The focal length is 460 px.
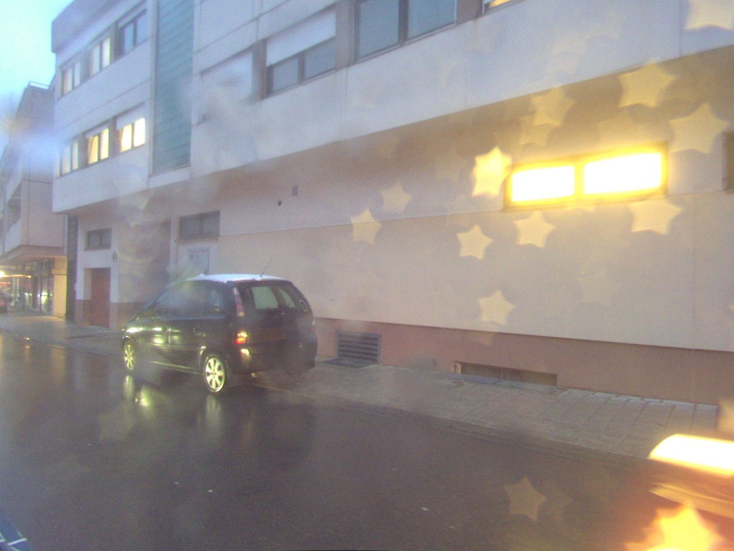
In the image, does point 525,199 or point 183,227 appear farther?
point 183,227

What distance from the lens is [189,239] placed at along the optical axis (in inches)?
503

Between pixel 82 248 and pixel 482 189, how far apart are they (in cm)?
1615

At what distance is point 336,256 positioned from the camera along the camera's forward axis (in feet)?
30.3

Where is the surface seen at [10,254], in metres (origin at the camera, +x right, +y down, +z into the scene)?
(-21.26, -1.20, 26.19)

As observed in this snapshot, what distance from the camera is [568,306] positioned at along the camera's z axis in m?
6.58

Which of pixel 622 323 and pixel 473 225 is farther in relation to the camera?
pixel 473 225

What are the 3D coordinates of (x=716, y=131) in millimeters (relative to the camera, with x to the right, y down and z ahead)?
(4140, -1661, 5658)

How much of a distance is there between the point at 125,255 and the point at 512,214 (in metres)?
13.4

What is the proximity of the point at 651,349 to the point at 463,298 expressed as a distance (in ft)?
8.55

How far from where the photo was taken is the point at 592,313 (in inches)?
252

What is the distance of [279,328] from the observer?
6.22m

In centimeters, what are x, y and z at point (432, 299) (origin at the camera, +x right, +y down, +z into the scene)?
(111, 39, 790)

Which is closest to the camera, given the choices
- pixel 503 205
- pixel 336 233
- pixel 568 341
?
pixel 568 341

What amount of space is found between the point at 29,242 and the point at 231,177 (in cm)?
1640

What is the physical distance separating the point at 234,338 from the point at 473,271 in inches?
152

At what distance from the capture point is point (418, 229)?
318 inches

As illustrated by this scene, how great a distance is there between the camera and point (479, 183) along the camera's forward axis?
7432 mm

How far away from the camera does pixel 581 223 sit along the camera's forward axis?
6.52 m

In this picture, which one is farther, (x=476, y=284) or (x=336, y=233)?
(x=336, y=233)

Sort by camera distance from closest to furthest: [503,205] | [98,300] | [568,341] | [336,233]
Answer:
[568,341] < [503,205] < [336,233] < [98,300]

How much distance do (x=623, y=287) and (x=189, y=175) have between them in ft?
31.3

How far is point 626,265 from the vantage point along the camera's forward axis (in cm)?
617
